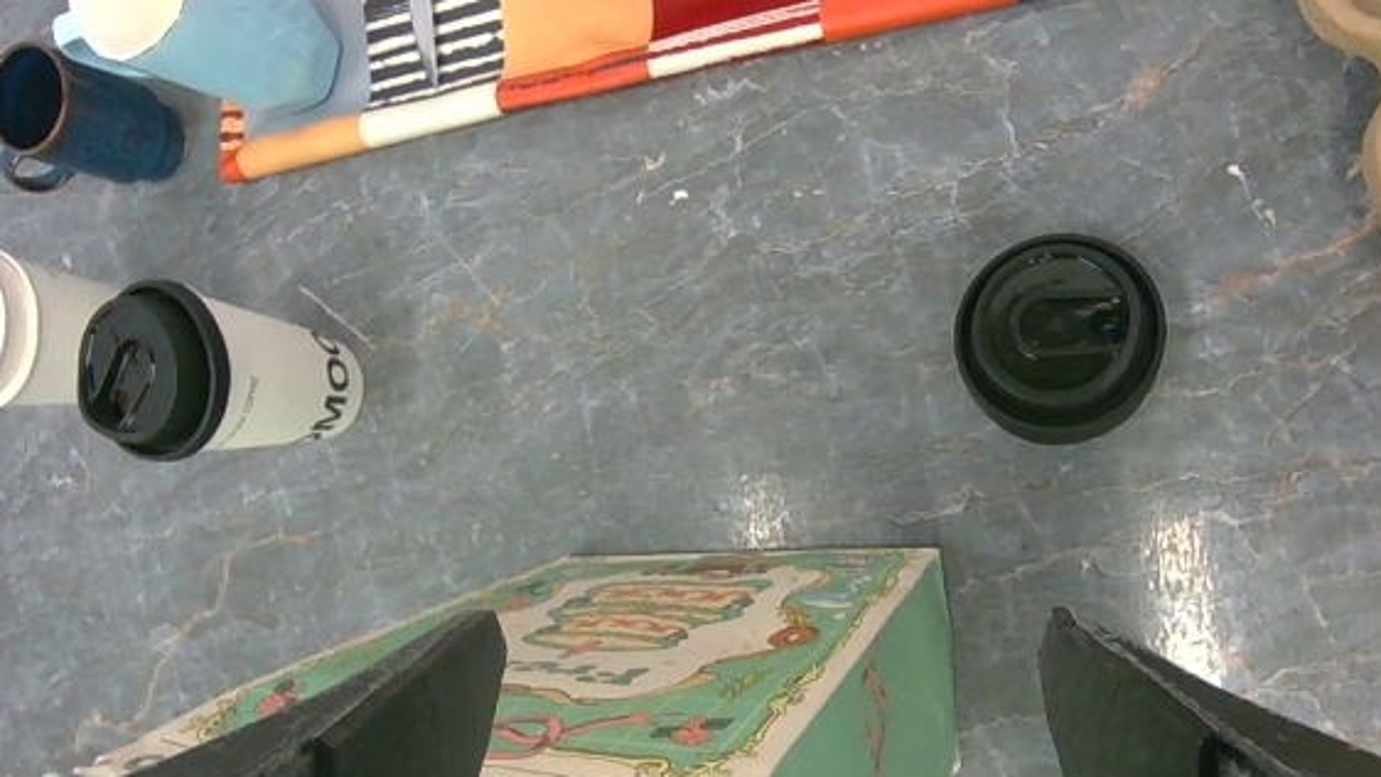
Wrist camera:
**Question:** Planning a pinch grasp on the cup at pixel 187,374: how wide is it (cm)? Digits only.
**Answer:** 7.6

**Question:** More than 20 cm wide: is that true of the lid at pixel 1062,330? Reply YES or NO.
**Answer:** NO.

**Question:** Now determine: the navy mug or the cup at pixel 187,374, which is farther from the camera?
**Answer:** navy mug

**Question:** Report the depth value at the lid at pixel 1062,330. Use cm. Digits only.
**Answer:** 40.6

